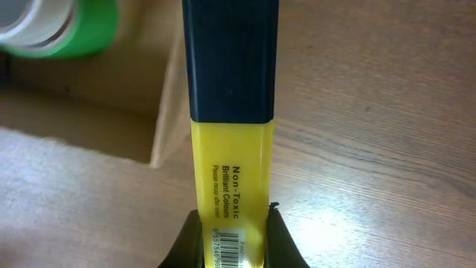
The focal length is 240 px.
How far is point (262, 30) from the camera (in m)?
0.058
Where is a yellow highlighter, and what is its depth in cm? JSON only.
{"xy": [230, 26], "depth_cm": 5.8}
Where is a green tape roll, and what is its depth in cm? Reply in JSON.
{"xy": [86, 37], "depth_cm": 19.2}
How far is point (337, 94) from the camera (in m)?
0.232
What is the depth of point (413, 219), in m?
0.267
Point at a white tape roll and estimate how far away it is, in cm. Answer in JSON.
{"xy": [32, 24], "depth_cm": 15.5}
